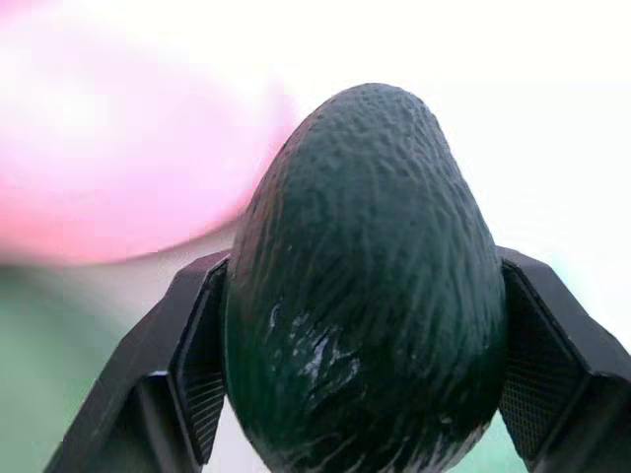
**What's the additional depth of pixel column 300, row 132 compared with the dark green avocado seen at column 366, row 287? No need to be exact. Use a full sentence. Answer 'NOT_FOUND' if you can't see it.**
From the viewpoint, pixel column 300, row 132 is farther than the dark green avocado seen at column 366, row 287 by approximately 2 cm.

